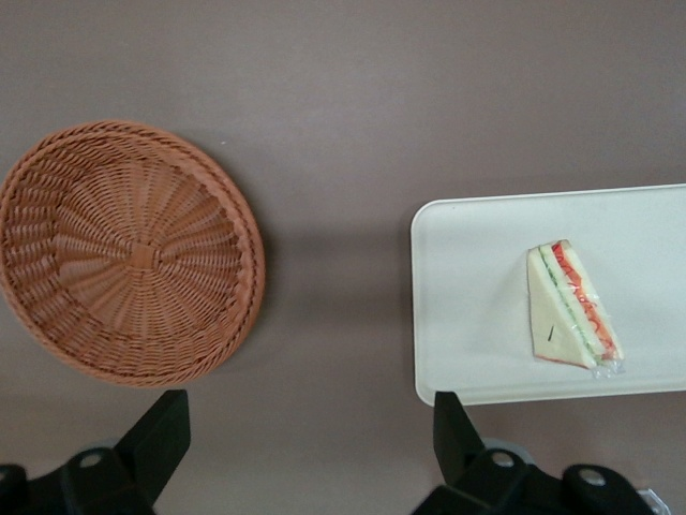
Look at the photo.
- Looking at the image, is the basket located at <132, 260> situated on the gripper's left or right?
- Left
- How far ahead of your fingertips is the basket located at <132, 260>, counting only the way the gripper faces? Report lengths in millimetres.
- 328 millimetres
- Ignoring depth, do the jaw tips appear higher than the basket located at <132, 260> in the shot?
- No
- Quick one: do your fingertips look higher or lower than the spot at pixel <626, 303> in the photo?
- Lower
